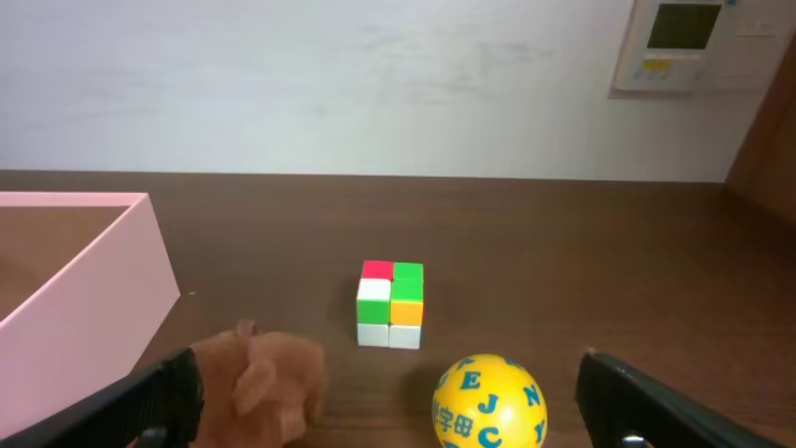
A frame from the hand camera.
Query: Along the approach direction, how far is the colour cube at pixel x=391, y=281 past the fingertips (cm)? Just the number.
Result: 19.2
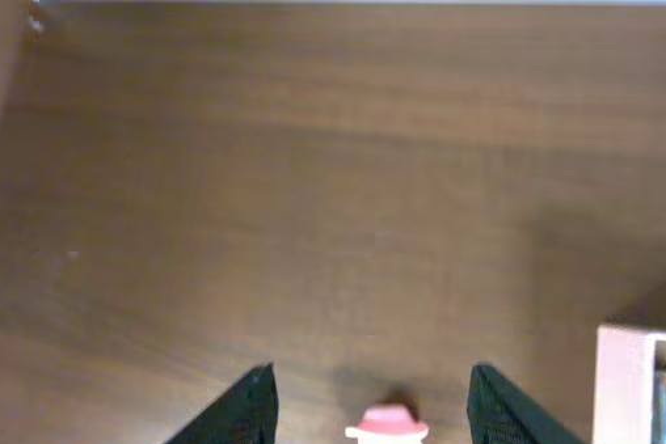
Query: Along the approach direction, how far is the pink-white toy past the fingertips (cm)? Just the number.
Result: 16.1
